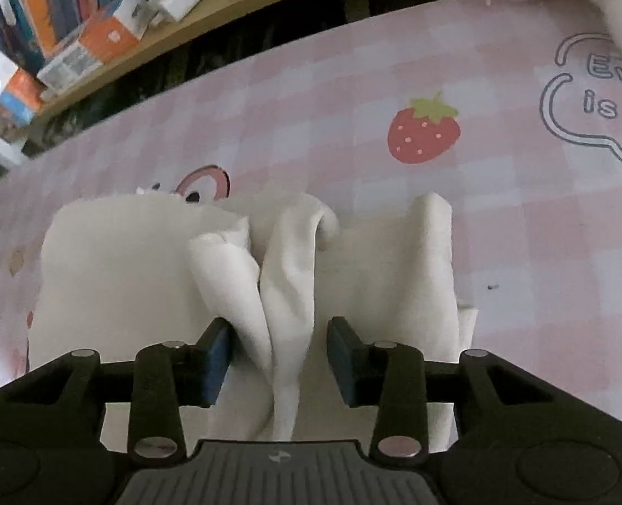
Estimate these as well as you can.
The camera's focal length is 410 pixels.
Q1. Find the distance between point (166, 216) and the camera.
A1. 197 millimeters

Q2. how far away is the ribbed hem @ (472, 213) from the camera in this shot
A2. No ribbed hem in this image

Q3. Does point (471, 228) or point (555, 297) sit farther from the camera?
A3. Point (471, 228)

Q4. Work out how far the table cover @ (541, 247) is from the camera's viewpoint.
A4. 146 millimeters

